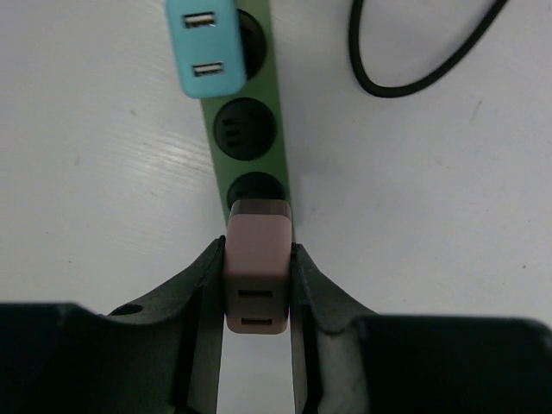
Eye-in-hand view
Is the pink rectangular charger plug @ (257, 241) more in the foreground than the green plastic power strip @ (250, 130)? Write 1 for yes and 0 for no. 1
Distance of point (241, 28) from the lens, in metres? 0.18m
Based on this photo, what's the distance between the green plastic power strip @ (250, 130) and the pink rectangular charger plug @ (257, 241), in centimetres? 9cm
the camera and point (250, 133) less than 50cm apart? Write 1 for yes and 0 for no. 1
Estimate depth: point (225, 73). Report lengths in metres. 0.14m
